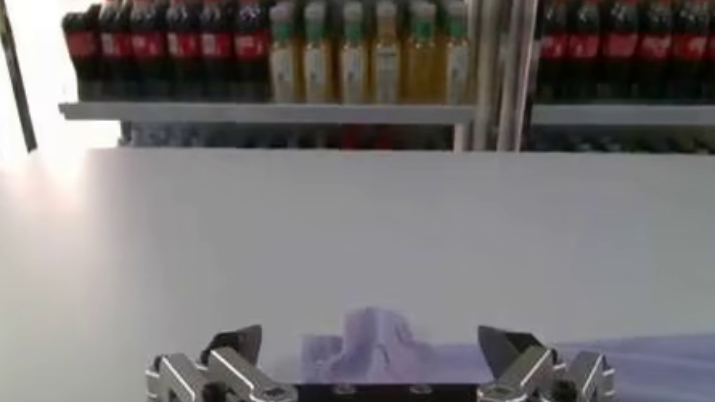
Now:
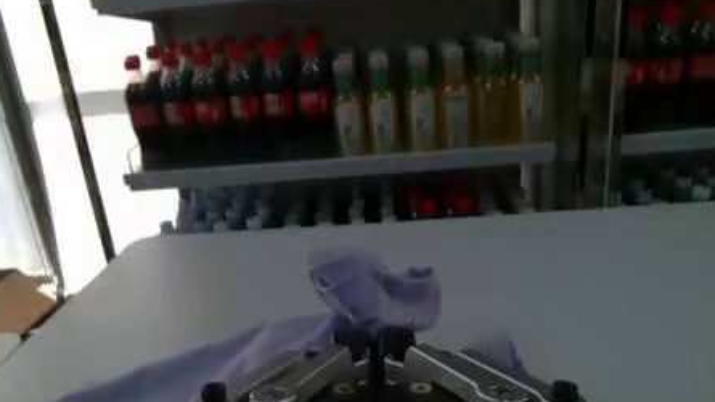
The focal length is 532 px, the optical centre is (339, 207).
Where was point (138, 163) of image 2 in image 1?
[75, 94]
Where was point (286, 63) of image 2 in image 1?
[226, 5]
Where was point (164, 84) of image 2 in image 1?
[103, 16]
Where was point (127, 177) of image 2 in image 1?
[62, 106]
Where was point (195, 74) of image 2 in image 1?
[133, 8]
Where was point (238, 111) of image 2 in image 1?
[175, 49]
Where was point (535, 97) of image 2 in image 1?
[461, 60]
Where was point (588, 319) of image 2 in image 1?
[417, 232]
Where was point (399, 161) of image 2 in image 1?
[331, 112]
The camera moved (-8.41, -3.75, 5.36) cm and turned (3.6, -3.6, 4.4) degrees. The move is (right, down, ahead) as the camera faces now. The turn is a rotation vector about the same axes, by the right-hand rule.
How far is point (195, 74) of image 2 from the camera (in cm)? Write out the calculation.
In image 1: (133, 8)
Lens distortion: small
Without the rotation = (133, 8) rotated by (-3.6, 3.6, -4.4) degrees = (162, 64)
Parallax in x = 162 - 195 = -33 px
Pixels from centre = 162 - 339 = -177 px
Depth = (focal length * move right - pixels from centre * move ahead) / parallax = (532 * (-8.41) - (-177) * 5.36) / (-33) = (-4474.12 - (-948.72)) / (-33) = -3525.4 / (-33) = 106.8 cm
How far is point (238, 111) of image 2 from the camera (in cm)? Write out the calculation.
In image 1: (175, 49)
Lens distortion: small
Without the rotation = (175, 49) rotated by (-3.6, 3.6, -4.4) degrees = (203, 98)
Parallax in x = 203 - 238 = -35 px
Pixels from centre = 203 - 339 = -136 px
Depth = (focal length * move right - pixels from centre * move ahead) / parallax = (532 * (-8.41) - (-136) * 5.36) / (-35) = (-4474.12 - (-728.96)) / (-35) = -3745.16 / (-35) = 107.0 cm
